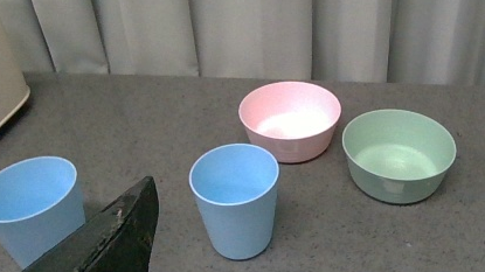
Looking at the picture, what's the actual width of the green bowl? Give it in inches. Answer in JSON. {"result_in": 4.6}
